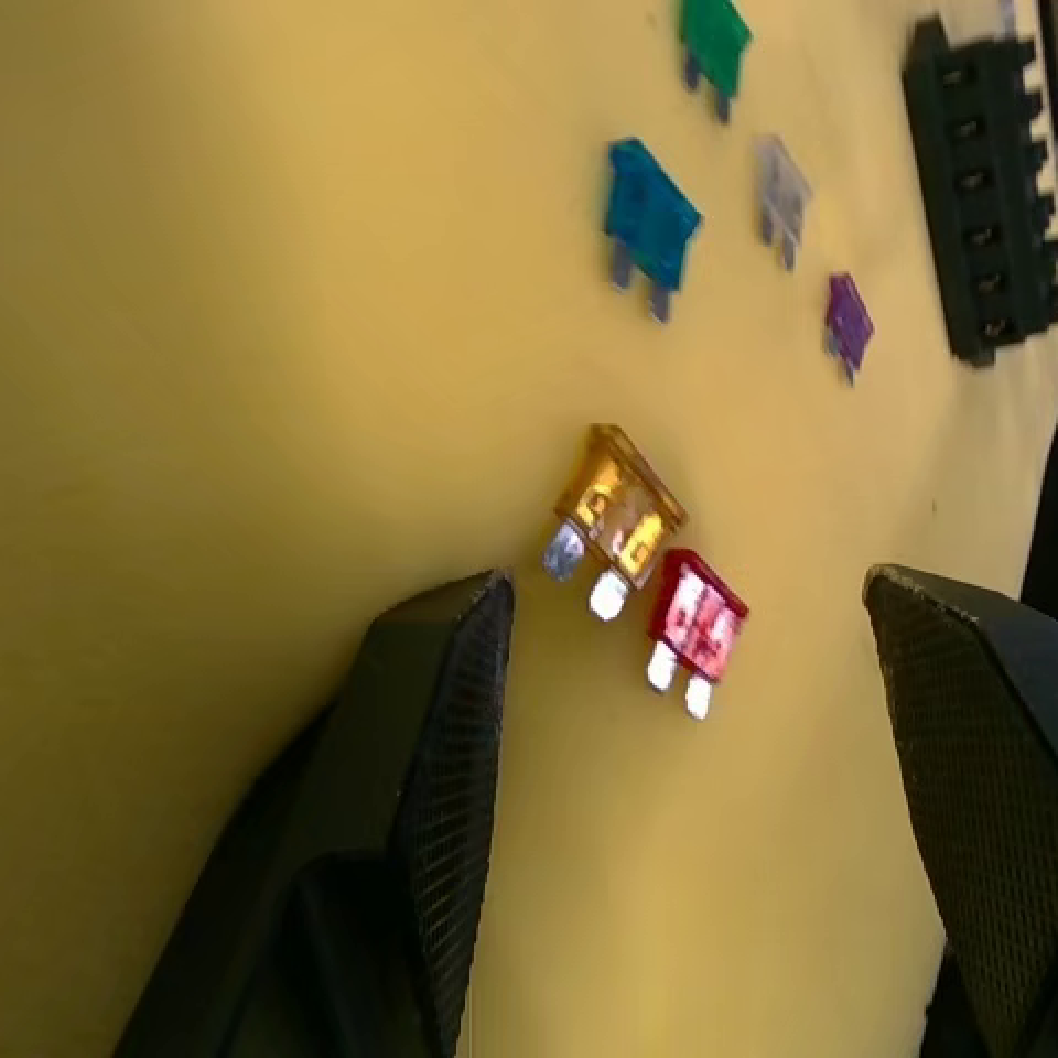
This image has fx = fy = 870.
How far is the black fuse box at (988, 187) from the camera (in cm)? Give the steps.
Physical size ≈ 3.2 cm
Opposite edges: (921, 197), (1036, 180)
Apparent size = √((1036 - 921)² + (197 - 180)²) = 116 px
Depth = focal length × physical size / apparent size = 870 × 3.2 / 116 = 24.0 cm
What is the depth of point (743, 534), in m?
0.14
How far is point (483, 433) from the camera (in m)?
0.09
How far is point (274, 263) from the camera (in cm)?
7.5
